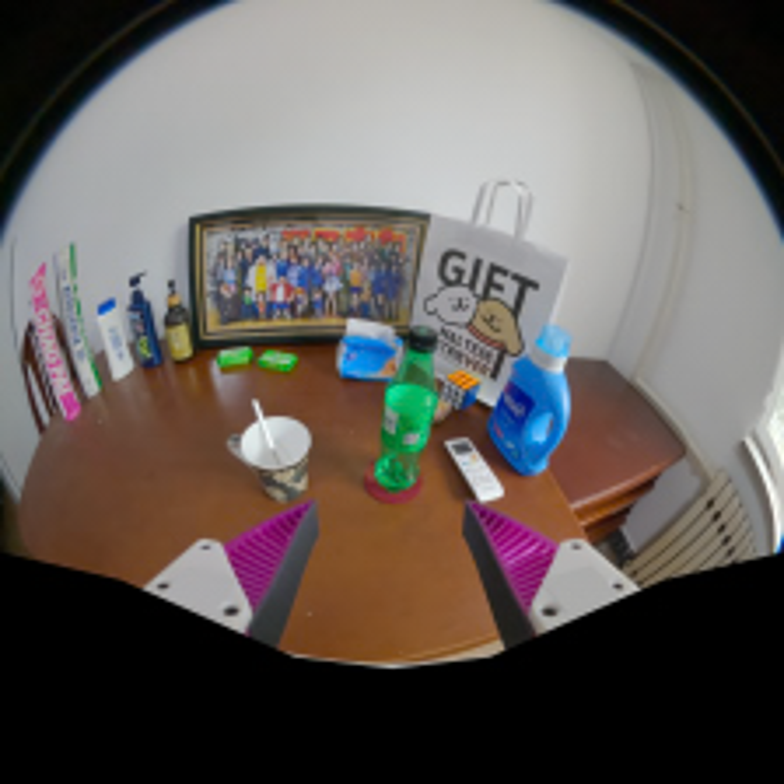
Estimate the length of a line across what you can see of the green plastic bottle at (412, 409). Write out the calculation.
True size ~ 5.2 cm
Endpoints: (387, 406), (432, 413)
Apparent size = sqrt((432 - 387)**2 + (413 - 406)**2) = 46 px
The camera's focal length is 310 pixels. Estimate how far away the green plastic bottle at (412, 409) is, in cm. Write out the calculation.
Distance from the camera = focal length * true size / apparent size = 310 * 5.2 / 46 = 35.0 cm
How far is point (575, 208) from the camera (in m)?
0.746
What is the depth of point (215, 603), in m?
0.060
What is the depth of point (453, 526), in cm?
40.2
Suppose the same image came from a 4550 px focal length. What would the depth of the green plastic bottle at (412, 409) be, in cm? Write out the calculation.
Distance from the camera = focal length * true size / apparent size = 4550 * 5.2 / 46 = 514.3 cm
